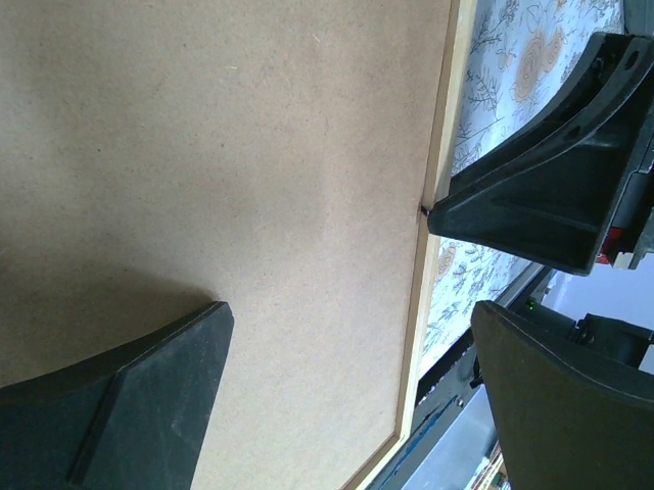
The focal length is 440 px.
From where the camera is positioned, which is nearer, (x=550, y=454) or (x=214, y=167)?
(x=550, y=454)

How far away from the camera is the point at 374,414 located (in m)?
0.291

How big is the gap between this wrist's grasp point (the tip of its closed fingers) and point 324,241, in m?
0.039

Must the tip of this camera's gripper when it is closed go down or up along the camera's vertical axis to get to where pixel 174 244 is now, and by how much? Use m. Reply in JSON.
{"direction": "up", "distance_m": 0.020}

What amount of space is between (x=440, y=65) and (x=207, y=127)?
11.7cm

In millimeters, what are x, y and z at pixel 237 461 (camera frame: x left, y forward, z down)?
(39, 194, 96)

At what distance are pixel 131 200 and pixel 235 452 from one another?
127 millimetres

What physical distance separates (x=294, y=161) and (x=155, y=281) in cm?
5.9

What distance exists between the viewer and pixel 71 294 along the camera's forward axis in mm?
114

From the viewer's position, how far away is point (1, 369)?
0.110 m

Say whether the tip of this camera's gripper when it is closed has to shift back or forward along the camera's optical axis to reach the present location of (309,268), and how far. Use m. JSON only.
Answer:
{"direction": "forward", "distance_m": 0.032}

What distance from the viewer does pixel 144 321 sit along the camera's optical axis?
0.132 m

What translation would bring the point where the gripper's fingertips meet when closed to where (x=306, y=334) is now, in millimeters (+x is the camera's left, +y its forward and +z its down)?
(17, 48, 19)

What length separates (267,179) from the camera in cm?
14.5

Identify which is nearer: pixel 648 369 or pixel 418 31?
pixel 418 31

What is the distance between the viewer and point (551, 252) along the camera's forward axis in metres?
0.204

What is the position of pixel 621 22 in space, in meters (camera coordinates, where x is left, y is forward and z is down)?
(-0.286, 0.405, -0.216)

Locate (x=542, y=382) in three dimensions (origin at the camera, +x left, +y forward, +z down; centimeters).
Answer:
(-4.6, 9.0, 2.9)

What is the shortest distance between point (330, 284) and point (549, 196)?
0.108 metres

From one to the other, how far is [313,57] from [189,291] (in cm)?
8.3

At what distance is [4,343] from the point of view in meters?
0.108

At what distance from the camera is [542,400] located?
0.090 metres

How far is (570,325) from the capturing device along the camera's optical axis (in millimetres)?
476

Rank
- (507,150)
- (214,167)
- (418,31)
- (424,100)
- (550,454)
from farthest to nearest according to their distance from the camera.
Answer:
(507,150)
(424,100)
(418,31)
(214,167)
(550,454)

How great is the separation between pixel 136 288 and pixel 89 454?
0.060m

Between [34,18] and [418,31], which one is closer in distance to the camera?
[34,18]

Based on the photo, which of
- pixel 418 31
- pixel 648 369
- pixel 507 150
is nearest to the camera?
pixel 418 31
